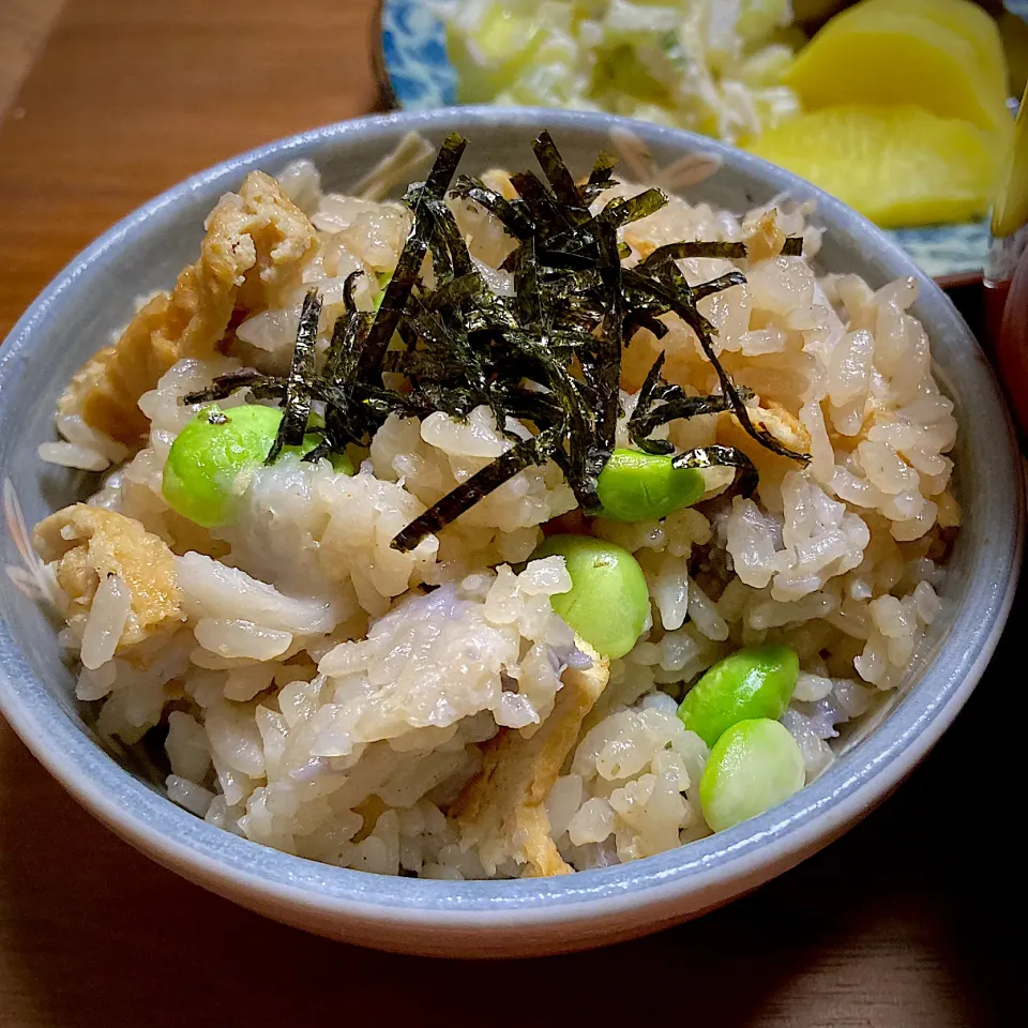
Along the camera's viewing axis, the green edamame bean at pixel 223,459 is seven inches out.
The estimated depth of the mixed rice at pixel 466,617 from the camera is seven inches.
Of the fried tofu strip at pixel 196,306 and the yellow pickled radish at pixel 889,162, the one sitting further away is the yellow pickled radish.
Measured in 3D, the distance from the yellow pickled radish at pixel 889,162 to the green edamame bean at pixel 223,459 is five inches.
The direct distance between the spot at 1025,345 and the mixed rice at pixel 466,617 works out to three inches.
